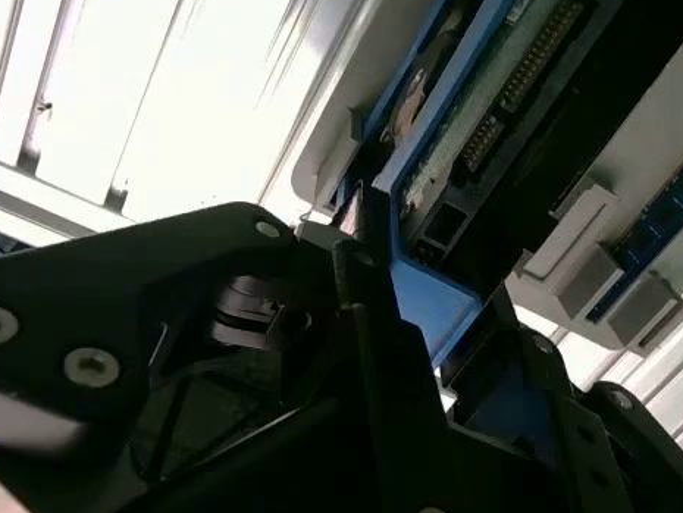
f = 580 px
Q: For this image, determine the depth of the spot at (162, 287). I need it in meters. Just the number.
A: 0.091
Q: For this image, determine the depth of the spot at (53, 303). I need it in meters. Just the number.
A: 0.077
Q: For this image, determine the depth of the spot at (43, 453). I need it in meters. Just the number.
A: 0.066
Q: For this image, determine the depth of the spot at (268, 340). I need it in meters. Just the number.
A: 0.110
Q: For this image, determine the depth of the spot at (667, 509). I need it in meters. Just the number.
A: 0.095
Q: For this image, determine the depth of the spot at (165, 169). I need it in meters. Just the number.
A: 0.274
